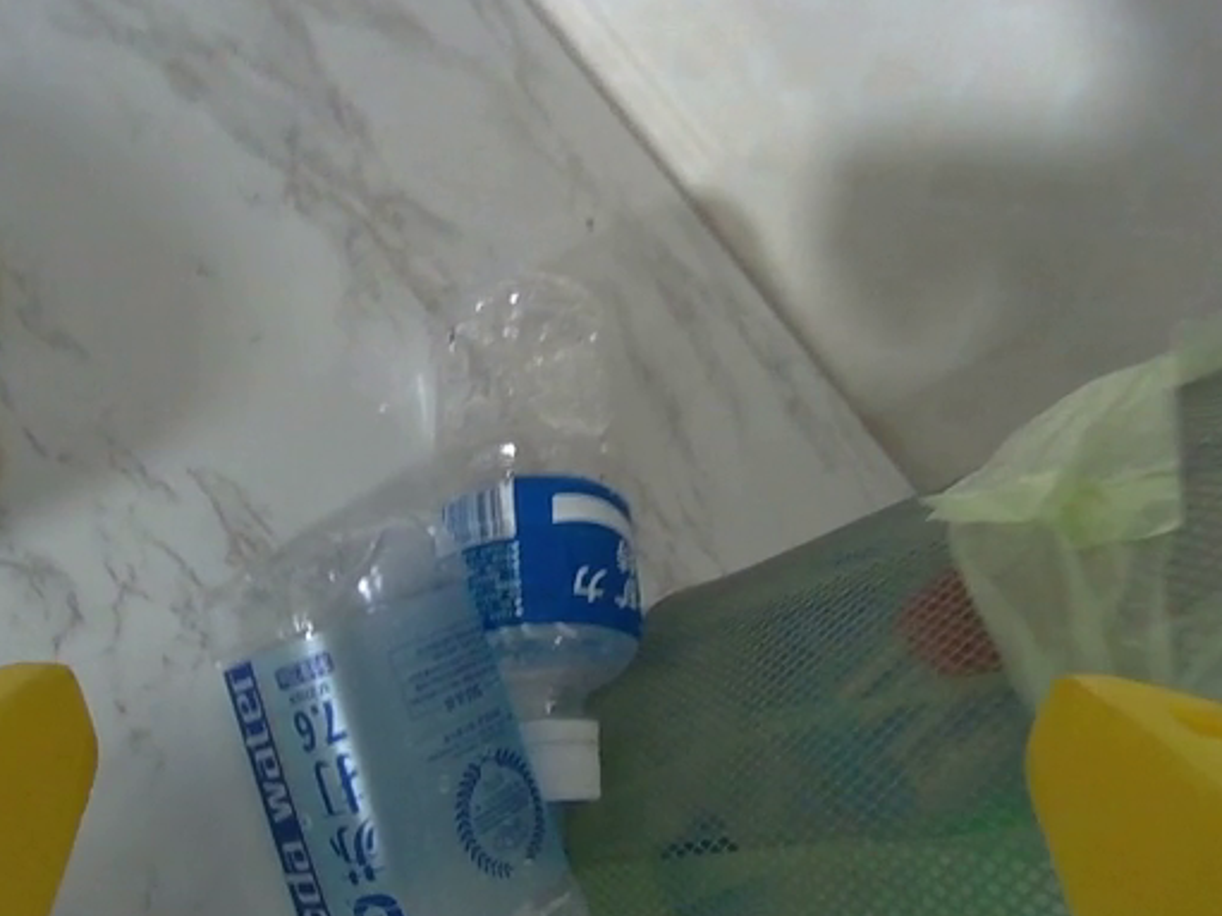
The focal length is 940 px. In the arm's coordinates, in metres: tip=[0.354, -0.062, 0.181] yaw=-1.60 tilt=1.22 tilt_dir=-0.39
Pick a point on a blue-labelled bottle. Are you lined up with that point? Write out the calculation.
Blue-labelled bottle: pixel (539, 515)
Spot straight below the gripper: (18, 854)
Offset right in the image ≈ 0.096 m
Offset up in the image ≈ 0.095 m
Image right, in the arm's axes = (cos(yaw), sin(yaw)) = (cos(-1.60), sin(-1.60)) = (-0.029, -1.000)
Image up, in the arm's axes = (-sin(yaw), cos(yaw)) = (1.000, -0.029)
Move = offset right · image right + offset up · image up = 0.096 · (-0.029, -1.000) + 0.095 · (1.000, -0.029) = (0.092, -0.099) m
Goal = tip + move = (0.354, -0.062) + (0.092, -0.099) = (0.446, -0.161) m
Length of the move = √(0.092² + (-0.099)²) = 0.135 m
Lined up (within 0.02 m)? 0.135 ≥ 0.02, so no
